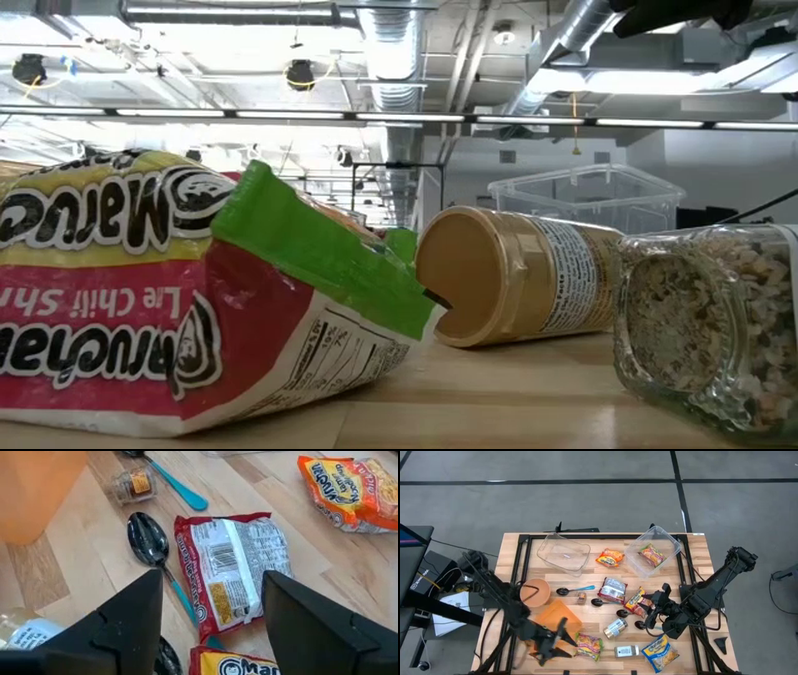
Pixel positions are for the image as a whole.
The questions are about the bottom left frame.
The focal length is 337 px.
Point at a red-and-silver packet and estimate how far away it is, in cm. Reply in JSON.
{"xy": [228, 568], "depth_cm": 32.5}
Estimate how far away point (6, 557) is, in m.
0.39
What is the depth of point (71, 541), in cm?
40.2
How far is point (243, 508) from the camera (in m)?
0.43
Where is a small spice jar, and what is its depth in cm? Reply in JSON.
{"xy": [130, 486], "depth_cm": 41.3}
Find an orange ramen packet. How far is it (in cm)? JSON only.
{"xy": [358, 491], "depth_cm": 37.8}
